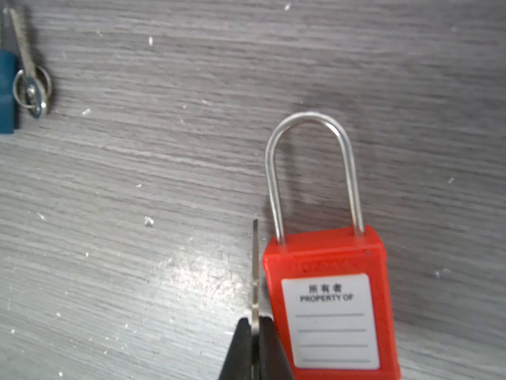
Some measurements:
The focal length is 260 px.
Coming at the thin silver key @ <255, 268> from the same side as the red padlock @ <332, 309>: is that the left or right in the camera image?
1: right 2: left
1

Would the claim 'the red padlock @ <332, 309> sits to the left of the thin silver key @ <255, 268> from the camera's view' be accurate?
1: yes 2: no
2

